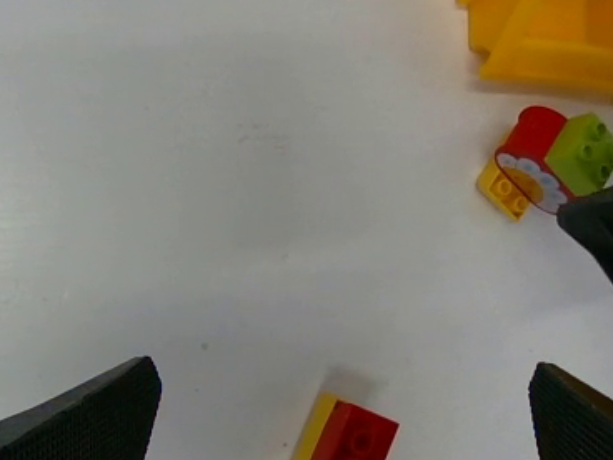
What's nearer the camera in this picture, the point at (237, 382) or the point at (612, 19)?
point at (237, 382)

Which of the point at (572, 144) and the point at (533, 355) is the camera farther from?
point at (533, 355)

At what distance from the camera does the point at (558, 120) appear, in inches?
14.4

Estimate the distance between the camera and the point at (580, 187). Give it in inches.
14.1

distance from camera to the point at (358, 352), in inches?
14.6

